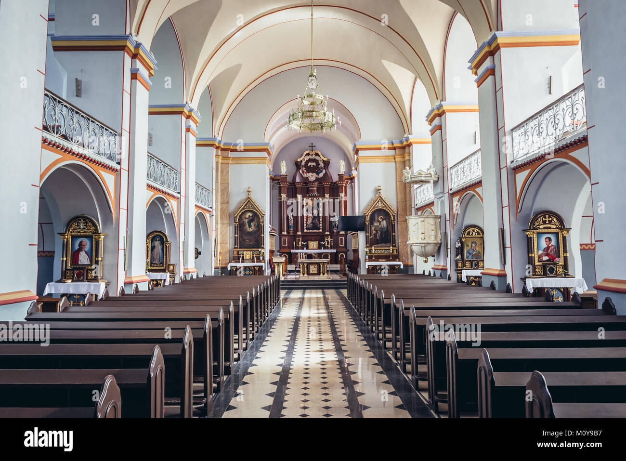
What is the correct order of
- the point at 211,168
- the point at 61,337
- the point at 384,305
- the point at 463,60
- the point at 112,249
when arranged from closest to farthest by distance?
the point at 61,337 → the point at 384,305 → the point at 112,249 → the point at 463,60 → the point at 211,168

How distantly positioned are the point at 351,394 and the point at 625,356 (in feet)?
7.80

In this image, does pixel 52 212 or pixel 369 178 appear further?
pixel 369 178

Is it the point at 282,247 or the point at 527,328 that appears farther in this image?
the point at 282,247

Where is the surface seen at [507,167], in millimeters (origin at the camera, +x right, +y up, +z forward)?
(3815, 1239, 7824)

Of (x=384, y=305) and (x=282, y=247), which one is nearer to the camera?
(x=384, y=305)

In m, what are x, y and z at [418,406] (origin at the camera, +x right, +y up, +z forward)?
(0.99, -1.65, 3.73)

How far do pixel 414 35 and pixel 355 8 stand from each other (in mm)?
2184

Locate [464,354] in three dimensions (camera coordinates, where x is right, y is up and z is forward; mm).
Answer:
(1063, -870, 2789)

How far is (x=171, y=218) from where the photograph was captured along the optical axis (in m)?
11.2

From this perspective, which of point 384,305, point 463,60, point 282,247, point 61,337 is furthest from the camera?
point 282,247

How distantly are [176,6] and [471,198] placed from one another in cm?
893

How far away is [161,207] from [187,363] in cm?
887

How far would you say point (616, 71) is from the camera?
4.25 m

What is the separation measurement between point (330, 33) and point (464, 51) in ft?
16.8

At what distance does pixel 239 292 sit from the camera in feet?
23.7

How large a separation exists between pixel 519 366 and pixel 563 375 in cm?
46

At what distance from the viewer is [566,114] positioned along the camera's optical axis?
6340 millimetres

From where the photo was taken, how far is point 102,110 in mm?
7840

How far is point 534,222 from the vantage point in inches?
297

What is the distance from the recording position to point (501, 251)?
7961mm

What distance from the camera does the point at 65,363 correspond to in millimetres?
2768

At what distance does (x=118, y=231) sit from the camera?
7.62m
